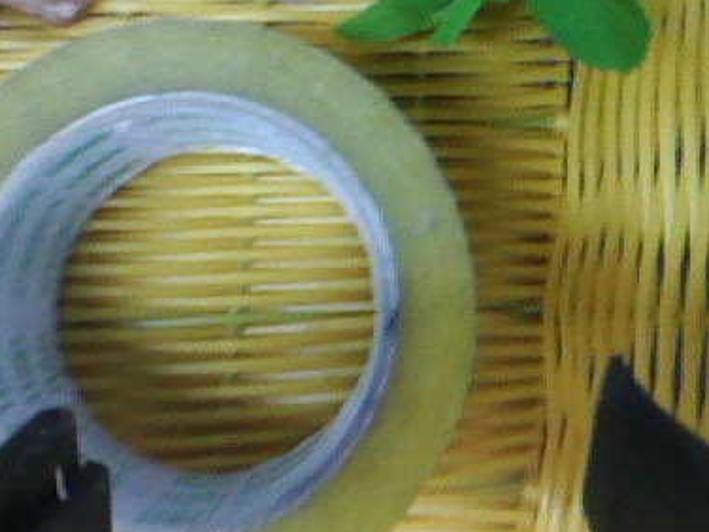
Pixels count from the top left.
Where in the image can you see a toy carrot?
No toy carrot visible
